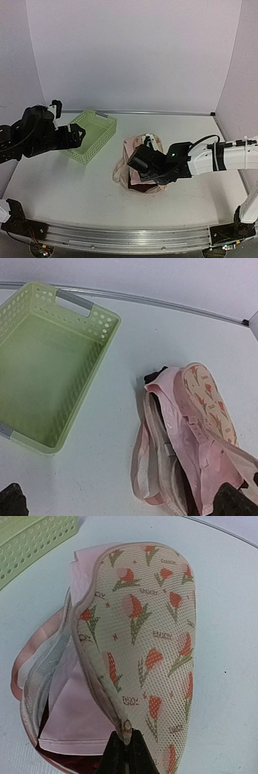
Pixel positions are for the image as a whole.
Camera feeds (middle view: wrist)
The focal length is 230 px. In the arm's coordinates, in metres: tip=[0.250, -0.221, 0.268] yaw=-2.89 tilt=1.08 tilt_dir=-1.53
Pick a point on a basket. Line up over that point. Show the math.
Basket: at (37, 371)
Going straight down, the gripper lands at: (57, 510)
Error right in the picture ≈ -0.066 m
Error up in the picture ≈ 0.233 m
Picture right, in the arm's axes = (cos(yaw), sin(yaw)) = (cos(-2.89), sin(-2.89)) = (-0.969, -0.249)
Picture up, in the arm's axes = (-sin(yaw), cos(yaw)) = (0.249, -0.969)
Move = error right * picture right + error up * picture up = -0.066 * (-0.969, -0.249) + 0.233 * (0.249, -0.969) = (0.122, -0.209) m
Target = tip + move = (0.250, -0.221) + (0.122, -0.209) = (0.372, -0.430) m
Distance to move = sqrt(0.122^2 + (-0.209)^2) = 0.242 m
Already lined up (within 0.02 m)? 0.242 >= 0.02, so no
